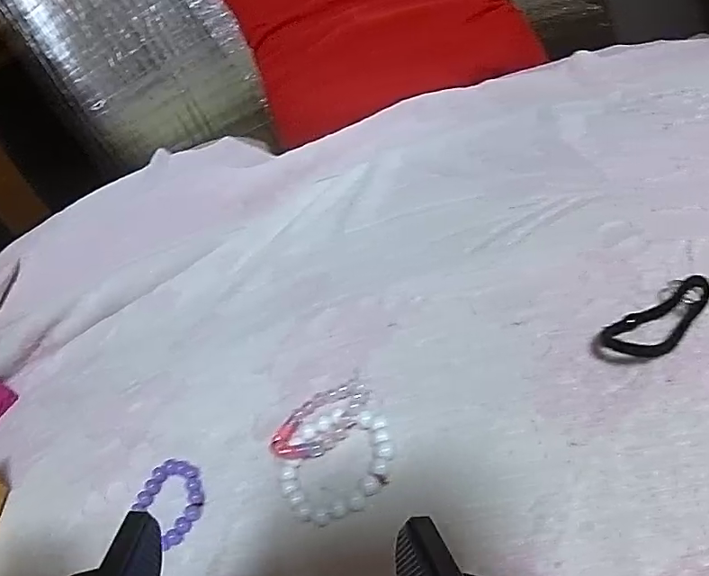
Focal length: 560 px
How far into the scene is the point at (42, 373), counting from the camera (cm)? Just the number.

54.4

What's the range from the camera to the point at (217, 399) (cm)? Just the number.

34.8

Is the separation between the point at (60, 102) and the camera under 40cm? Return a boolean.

false

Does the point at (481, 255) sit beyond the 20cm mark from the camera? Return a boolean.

true

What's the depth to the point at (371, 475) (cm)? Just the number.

24.7

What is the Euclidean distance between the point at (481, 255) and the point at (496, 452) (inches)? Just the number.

5.8

